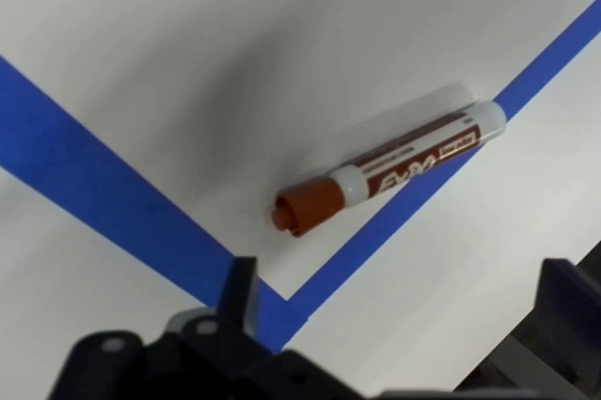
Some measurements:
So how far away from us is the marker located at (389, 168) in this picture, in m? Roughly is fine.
0.22 m
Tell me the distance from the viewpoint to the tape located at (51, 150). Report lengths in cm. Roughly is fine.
15 cm
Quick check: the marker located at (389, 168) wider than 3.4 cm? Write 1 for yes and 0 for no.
0
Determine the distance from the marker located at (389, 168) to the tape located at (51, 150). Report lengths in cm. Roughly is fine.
13 cm
